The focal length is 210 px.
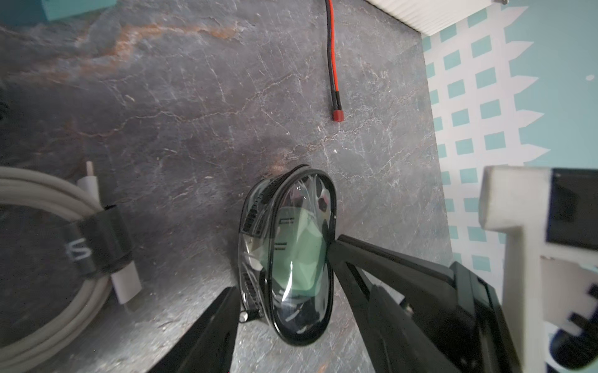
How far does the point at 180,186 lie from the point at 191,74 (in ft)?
0.225

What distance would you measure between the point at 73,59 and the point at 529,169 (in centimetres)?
21.7

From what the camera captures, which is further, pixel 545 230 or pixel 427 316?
pixel 427 316

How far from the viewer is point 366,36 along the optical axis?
0.963 ft

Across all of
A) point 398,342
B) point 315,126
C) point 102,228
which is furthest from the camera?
point 315,126

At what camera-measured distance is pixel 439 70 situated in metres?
0.478

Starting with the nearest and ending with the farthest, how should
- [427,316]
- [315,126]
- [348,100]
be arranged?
[427,316]
[315,126]
[348,100]

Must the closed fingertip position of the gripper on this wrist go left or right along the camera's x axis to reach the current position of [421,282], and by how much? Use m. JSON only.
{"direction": "right", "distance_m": 0.072}

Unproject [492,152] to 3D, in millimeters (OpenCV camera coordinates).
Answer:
(388, -55, 424)

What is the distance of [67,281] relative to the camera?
0.093m

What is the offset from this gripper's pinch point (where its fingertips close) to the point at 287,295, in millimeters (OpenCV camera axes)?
(-9, 13, 28)

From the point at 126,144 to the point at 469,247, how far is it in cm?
61.1

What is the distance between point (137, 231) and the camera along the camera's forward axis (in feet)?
0.359

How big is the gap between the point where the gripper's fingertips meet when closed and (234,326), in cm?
3.2

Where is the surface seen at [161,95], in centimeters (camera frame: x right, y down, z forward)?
(-8.2, -4.7, 12.3)

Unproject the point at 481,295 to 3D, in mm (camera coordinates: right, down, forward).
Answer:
(112, 67, 130)

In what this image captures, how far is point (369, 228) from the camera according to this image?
25.3 cm

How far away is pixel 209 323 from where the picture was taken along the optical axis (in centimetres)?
7.2

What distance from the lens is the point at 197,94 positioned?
136 millimetres

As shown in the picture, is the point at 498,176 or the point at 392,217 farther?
the point at 392,217

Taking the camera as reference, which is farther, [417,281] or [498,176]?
[417,281]

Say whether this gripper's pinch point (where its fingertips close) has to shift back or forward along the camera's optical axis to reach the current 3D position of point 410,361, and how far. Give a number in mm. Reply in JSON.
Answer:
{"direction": "back", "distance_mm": 34}

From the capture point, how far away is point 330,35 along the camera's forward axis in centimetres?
21.6

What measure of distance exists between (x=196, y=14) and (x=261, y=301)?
0.180 meters

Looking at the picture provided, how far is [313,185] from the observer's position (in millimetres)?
142

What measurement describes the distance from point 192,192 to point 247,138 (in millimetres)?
53

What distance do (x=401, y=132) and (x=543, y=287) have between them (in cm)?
27.9
